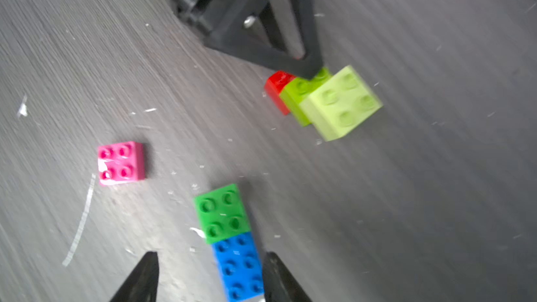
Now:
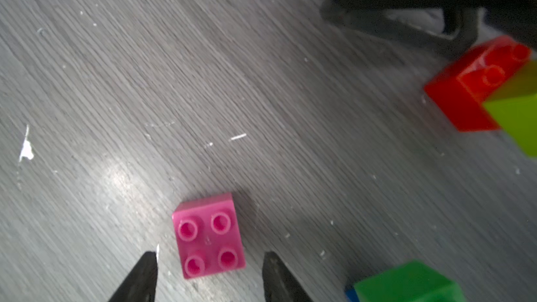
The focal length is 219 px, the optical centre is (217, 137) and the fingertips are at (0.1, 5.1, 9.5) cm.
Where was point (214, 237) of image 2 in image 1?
[118, 159]
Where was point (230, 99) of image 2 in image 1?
[148, 87]
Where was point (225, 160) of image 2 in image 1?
[141, 123]
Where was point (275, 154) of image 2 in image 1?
[172, 122]
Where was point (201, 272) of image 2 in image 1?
[108, 178]
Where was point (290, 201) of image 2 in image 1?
[177, 151]
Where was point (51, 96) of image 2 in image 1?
[42, 78]
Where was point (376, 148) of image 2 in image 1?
[233, 122]
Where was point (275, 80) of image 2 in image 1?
[176, 77]
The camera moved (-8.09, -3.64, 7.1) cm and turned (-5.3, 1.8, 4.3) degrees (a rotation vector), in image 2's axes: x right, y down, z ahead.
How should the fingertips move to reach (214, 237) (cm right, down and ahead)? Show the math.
In image 1: (118, 159)
Lens distortion: small
With the camera's turn undone = (118, 159) rotated by (5.3, -1.8, -4.3) degrees = (111, 147)
Disparity in x = 111 - 214 = -103 px
Pixels from centre = 111 - 217 = -106 px
Depth = (focal length * move right - pixels from centre * move ahead) / disparity = (219 * (-8.09) - (-106) * 7.1) / (-103) = (-1771.71 - (-752.6)) / (-103) = -1019.11 / (-103) = 9.9 cm
Right of the camera ≈ -0.1 cm
Down from the camera ≈ 4.2 cm
Offset = (right, down, depth) - fingertips = (-0.1, 4.2, 9.9) - (0.1, 5.1, 9.5) = (-0.2, -0.9, 0.4) cm
Between the fingers? maybe
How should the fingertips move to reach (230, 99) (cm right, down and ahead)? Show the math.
In image 1: (148, 87)
Lens distortion: small
With the camera's turn undone = (148, 87) rotated by (5.3, -1.8, -4.3) degrees = (134, 70)
Disparity in x = 134 - 230 = -96 px
Pixels from centre = 134 - 217 = -83 px
Depth = (focal length * move right - pixels from centre * move ahead) / disparity = (219 * (-8.09) - (-83) * 7.1) / (-96) = (-1771.71 - (-589.3)) / (-96) = -1182.41 / (-96) = 12.3 cm
Right of the camera ≈ 0.8 cm
Down from the camera ≈ -2.0 cm
Offset = (right, down, depth) - fingertips = (0.8, -2.0, 12.3) - (0.1, 5.1, 9.5) = (0.7, -7.1, 2.8) cm
Between the fingers? no
